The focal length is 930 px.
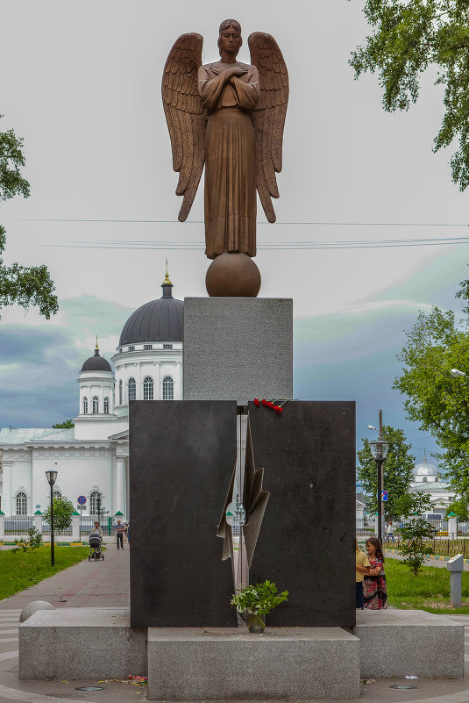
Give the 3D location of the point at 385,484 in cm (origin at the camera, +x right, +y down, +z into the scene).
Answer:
(1083, 957, 6694)

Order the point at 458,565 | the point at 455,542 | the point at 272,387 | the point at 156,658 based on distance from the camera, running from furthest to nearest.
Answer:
the point at 455,542 → the point at 458,565 → the point at 272,387 → the point at 156,658

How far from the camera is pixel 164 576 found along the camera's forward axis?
8711 mm

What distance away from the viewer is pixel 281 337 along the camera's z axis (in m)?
9.76

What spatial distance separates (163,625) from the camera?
8.62 meters

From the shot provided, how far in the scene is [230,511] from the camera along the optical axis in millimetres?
9914

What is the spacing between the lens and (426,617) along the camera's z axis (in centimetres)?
929

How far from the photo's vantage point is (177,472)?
8.84 m

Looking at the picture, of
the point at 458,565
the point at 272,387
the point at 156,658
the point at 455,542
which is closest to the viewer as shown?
the point at 156,658

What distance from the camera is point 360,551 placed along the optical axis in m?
11.6

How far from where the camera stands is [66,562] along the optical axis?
31.0m

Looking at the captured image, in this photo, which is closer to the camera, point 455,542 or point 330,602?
point 330,602

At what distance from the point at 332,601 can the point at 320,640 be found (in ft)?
3.12

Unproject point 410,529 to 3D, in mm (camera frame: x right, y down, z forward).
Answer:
(4146, 4187, 21922)

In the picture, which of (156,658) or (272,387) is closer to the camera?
(156,658)

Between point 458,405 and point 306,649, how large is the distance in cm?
2607

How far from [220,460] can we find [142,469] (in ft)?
2.44

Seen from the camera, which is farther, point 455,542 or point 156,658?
point 455,542

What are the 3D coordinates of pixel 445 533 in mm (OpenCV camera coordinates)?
(11911, 10231, 52531)

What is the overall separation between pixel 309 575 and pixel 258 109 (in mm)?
5103

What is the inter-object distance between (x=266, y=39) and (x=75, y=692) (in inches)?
277

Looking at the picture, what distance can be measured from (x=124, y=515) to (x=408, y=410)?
47.0 m

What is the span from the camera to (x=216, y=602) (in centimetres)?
870
